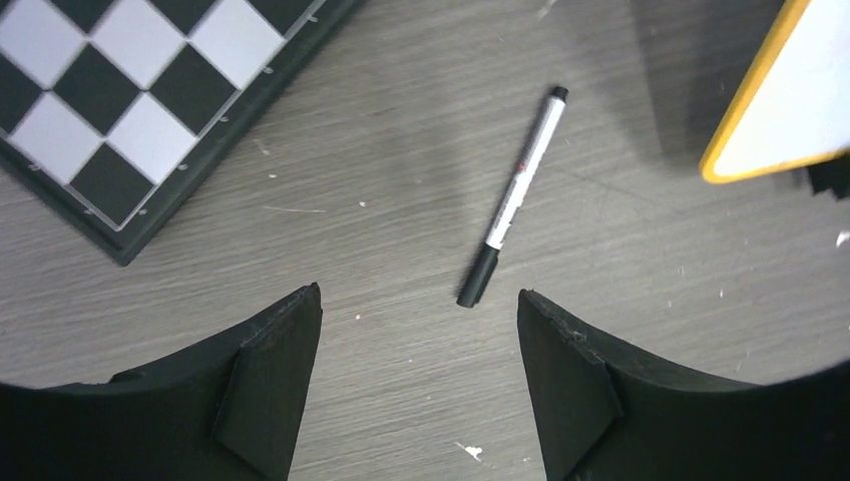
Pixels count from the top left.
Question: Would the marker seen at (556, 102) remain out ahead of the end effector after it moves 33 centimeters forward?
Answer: No.

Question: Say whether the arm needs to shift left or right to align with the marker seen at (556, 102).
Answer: Looks like right.

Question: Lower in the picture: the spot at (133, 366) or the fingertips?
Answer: In the picture, the spot at (133, 366) appears lower than the fingertips.

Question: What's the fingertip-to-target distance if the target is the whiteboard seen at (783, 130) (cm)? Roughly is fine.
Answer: 20 centimeters in a straight line.

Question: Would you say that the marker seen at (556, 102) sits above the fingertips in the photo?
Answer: Yes.

